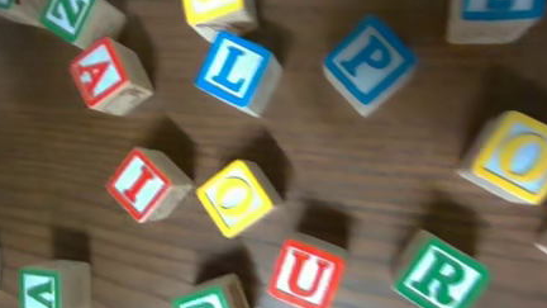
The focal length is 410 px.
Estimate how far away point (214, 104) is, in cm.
23.7
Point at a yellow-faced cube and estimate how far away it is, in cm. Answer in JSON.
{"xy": [522, 156], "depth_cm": 16.8}
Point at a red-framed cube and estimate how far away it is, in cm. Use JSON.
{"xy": [310, 263], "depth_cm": 19.6}
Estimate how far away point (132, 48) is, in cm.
25.0
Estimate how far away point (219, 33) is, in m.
0.202
